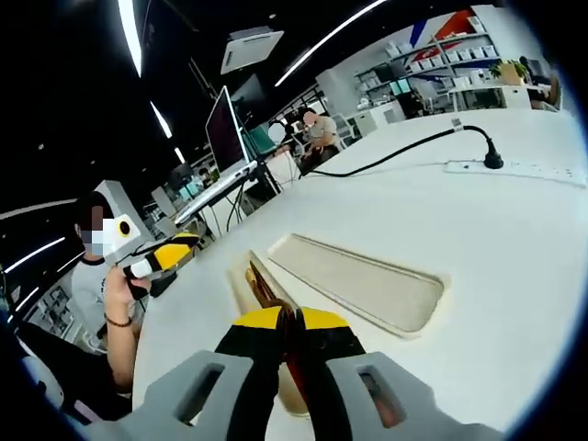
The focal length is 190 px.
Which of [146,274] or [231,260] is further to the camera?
[231,260]

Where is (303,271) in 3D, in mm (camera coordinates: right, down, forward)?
(14, 60, 219)

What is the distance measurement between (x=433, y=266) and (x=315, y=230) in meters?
0.184

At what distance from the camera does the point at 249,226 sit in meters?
0.469

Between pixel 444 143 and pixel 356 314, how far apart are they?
1.371 ft

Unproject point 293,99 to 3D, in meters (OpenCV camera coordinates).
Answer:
(0.067, -3.601, 5.006)

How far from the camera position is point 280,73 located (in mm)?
3930

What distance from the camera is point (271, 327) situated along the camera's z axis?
0.081 meters

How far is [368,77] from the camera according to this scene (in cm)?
385.6

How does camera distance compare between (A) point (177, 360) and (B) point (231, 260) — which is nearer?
(A) point (177, 360)

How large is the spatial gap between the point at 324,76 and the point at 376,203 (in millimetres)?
6065

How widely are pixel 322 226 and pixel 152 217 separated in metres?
5.732

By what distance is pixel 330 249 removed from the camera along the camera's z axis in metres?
0.227

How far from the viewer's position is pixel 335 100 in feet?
15.706

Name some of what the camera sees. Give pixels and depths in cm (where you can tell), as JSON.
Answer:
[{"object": "laptop", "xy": [225, 139], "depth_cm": 55.8}, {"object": "wide shallow tray", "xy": [368, 285], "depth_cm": 15.6}, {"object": "brown utensil", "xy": [267, 289], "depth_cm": 21.2}, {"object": "white power strip", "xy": [514, 170]}]

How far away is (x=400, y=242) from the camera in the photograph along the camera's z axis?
0.584 ft

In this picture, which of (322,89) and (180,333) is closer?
(180,333)

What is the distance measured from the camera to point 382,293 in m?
0.140
